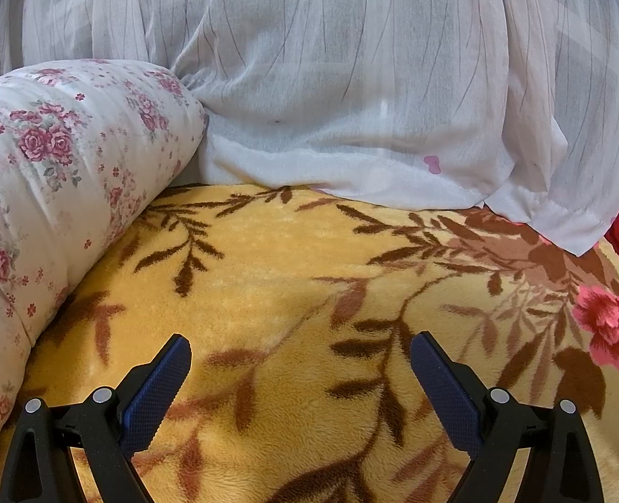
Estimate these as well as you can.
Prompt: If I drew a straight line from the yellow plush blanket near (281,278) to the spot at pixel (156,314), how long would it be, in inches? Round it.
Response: roughly 5 in

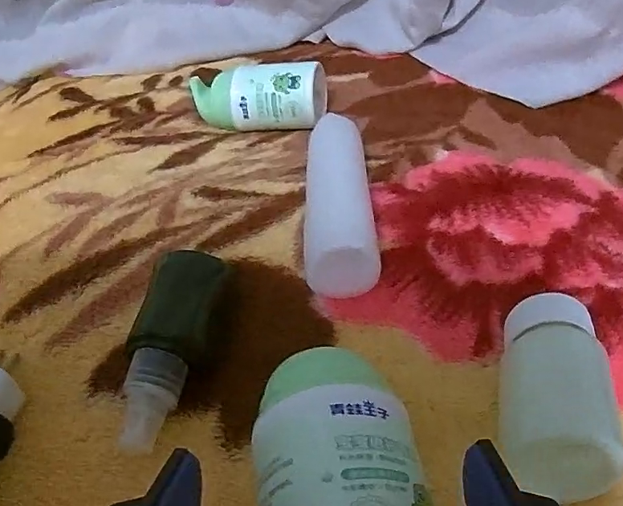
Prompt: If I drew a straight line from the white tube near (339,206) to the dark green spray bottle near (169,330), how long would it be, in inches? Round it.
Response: roughly 3 in

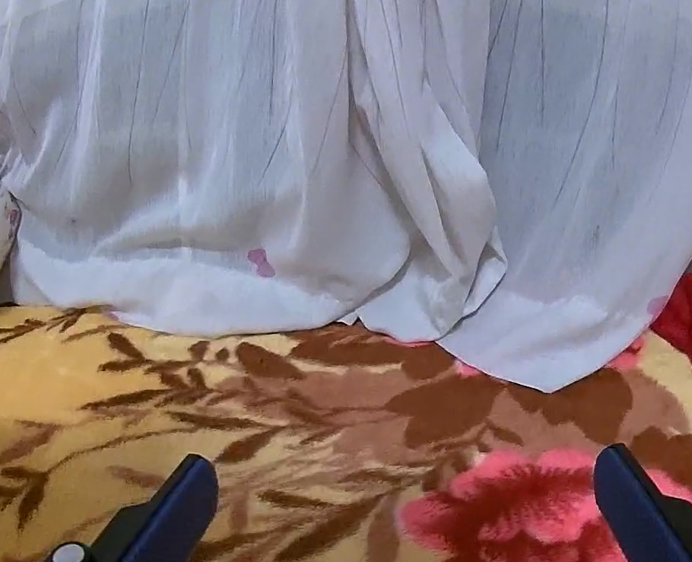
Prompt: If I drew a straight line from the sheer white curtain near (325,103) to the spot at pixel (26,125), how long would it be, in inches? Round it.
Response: roughly 16 in

